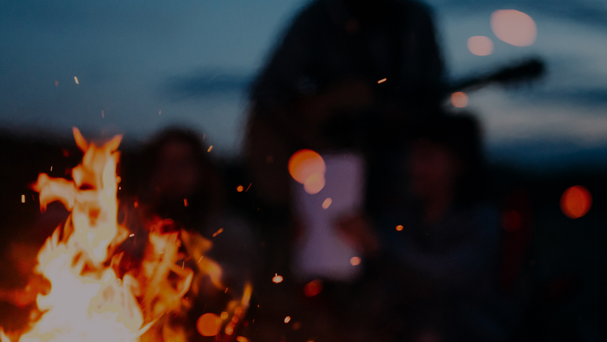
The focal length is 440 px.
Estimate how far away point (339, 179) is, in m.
1.349
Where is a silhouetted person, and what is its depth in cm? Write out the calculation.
Position in the image: (444, 239)
Endpoints: (440, 118), (448, 339)
Size in the image = √((448 - 440)² + (339 - 118)²) = 221 px
True size ≈ 58.0 cm
Distance = focal length × true size / size in the image = 440 × 58.0 / 221 = 115.5 cm
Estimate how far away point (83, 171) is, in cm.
94.0
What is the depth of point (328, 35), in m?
1.412
